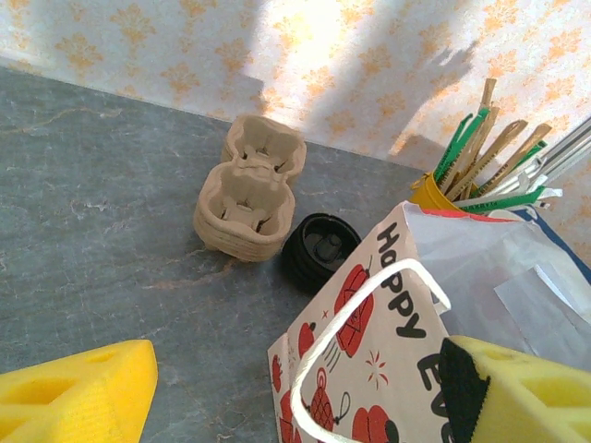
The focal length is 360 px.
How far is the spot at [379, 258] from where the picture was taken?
The camera is 8.0 in from the spot at [379, 258].
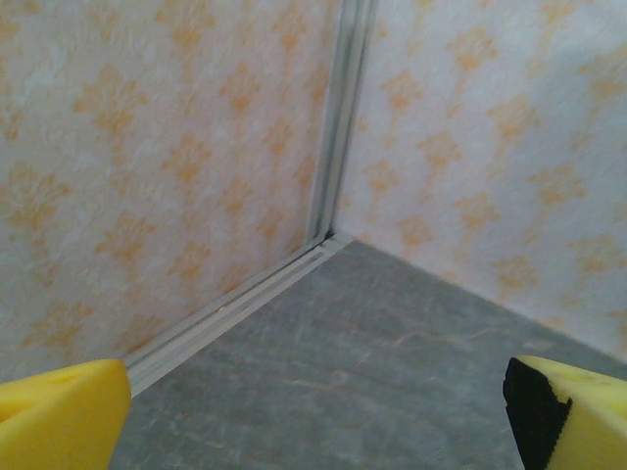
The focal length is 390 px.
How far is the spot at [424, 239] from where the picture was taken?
The camera is 22.3 in from the spot at [424, 239].
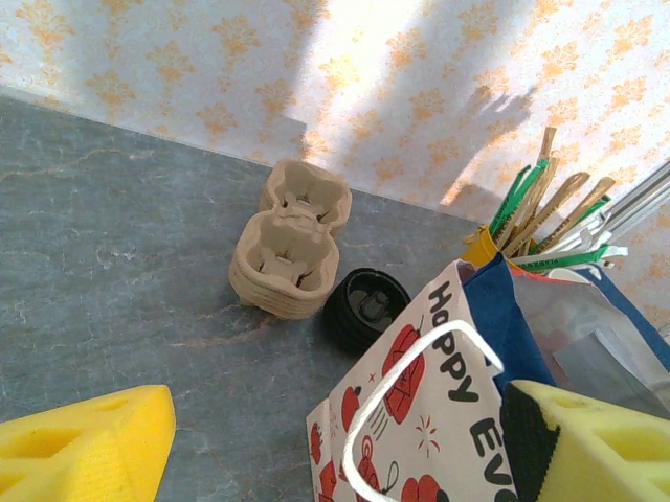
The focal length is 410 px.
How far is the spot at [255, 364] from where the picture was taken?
The camera is 16.7 in from the spot at [255, 364].
